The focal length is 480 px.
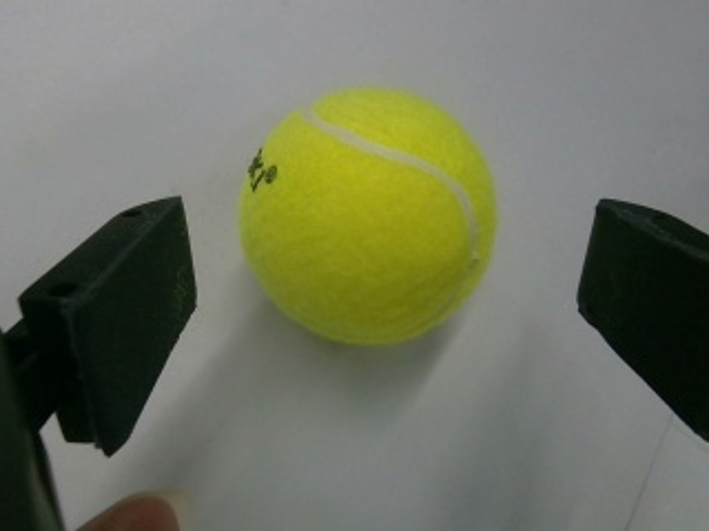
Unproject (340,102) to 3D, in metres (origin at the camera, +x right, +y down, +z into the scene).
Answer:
(-0.003, -0.037, 0.109)

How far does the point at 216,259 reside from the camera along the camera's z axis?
0.495ft

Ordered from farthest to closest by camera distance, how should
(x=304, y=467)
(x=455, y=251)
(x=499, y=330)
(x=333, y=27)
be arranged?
(x=333, y=27) > (x=499, y=330) > (x=304, y=467) > (x=455, y=251)

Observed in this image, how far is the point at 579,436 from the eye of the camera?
0.15m

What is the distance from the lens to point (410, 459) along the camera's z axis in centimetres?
13.7

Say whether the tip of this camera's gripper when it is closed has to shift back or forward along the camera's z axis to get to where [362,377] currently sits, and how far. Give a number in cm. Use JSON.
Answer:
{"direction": "forward", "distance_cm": 3.7}

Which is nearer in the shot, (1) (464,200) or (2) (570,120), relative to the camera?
(1) (464,200)

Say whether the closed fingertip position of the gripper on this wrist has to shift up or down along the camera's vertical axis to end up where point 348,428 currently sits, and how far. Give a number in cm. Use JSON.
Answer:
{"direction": "down", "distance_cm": 5.1}

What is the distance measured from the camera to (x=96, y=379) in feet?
0.23

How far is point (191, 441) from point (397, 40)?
0.17 metres

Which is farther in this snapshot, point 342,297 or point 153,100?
point 153,100

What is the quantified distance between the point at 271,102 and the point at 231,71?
0.066ft

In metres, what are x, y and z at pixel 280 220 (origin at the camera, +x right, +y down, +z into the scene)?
(-0.016, -0.010, 0.105)

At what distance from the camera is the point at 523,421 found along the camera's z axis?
148 millimetres

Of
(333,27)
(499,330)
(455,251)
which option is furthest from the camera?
(333,27)

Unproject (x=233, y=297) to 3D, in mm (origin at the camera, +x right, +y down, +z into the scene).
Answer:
(-37, 10, 147)

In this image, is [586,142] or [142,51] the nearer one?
[142,51]

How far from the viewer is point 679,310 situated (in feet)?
0.25

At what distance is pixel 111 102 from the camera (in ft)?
0.55

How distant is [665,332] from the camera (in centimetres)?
7.9

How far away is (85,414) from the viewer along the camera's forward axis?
0.07 m

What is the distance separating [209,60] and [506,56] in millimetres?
129

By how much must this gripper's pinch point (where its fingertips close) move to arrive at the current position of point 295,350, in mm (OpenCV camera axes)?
(-23, 30, 36)

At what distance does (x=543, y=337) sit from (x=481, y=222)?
0.232ft

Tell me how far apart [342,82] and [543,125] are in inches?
3.42

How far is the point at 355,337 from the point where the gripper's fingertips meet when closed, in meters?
0.02

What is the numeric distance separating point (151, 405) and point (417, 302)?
7.9 cm
